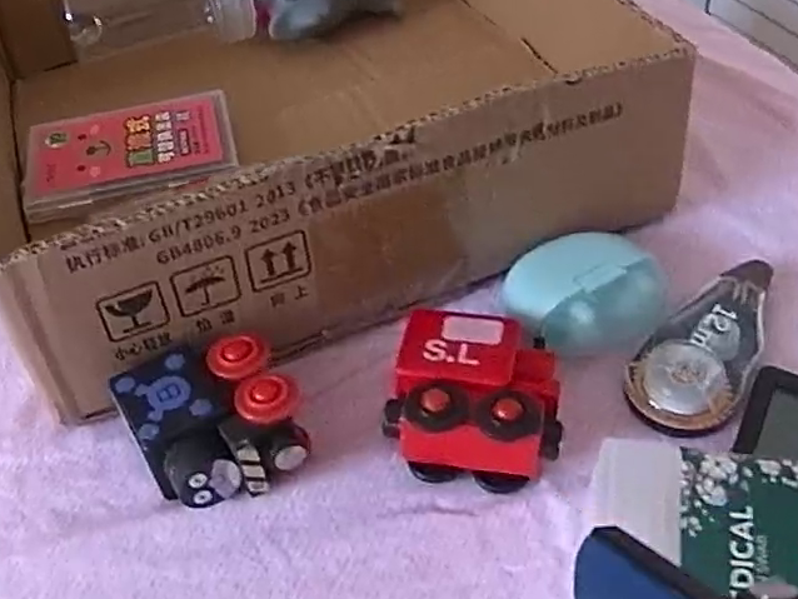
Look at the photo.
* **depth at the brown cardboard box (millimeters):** 299
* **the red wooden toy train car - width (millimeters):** 51
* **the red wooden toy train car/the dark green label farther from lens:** red wooden toy train car
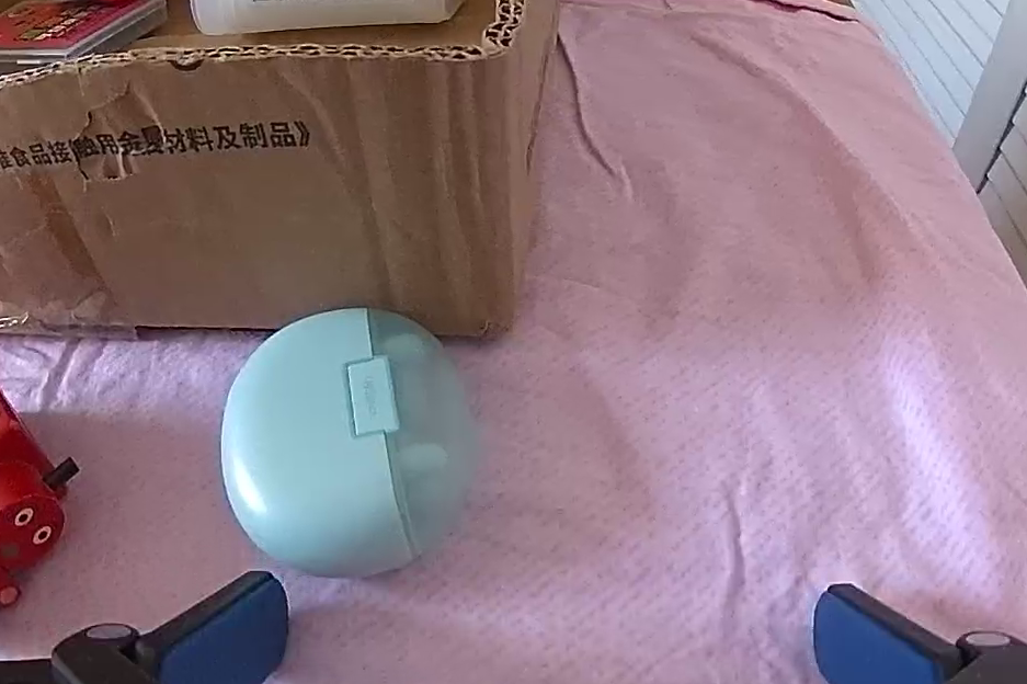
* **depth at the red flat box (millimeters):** 233
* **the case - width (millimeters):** 50
